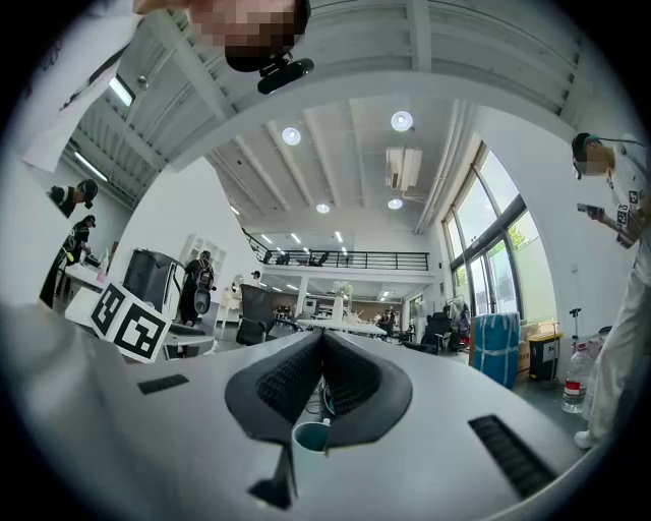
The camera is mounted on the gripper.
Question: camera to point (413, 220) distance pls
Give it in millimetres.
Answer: Its depth is about 5760 mm.

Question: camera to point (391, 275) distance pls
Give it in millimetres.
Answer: Its depth is about 5325 mm.

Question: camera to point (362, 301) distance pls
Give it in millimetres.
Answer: Its depth is about 6587 mm.

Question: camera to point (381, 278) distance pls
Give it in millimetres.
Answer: Its depth is about 5382 mm.

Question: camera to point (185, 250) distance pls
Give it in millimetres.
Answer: Its depth is about 2442 mm.

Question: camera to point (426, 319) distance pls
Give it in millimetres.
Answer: Its depth is about 4550 mm.

